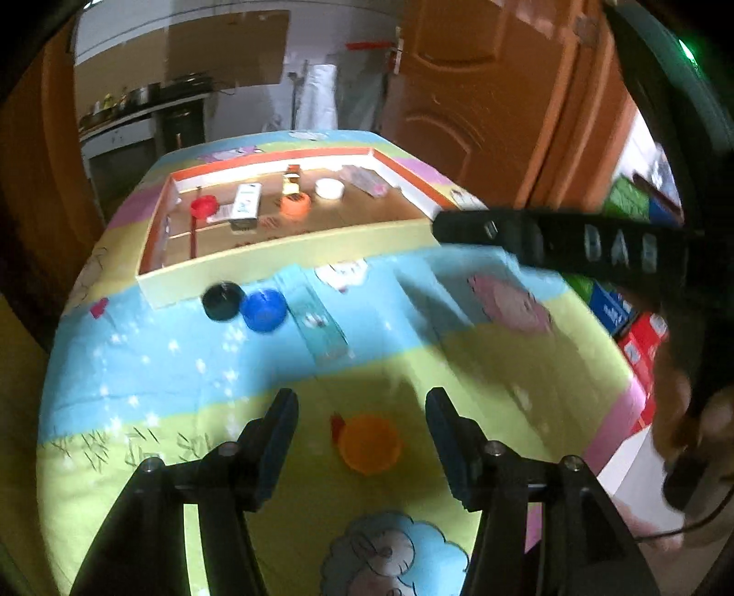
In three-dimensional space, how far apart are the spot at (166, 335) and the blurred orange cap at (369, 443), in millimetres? The distance is about 148 mm.
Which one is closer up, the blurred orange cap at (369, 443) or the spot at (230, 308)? The blurred orange cap at (369, 443), by the look of it.
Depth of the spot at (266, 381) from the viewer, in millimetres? About 152 mm from the camera.
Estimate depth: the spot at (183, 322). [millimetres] About 167 mm from the camera.
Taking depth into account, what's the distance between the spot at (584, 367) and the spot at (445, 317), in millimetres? Estimated: 142 mm.
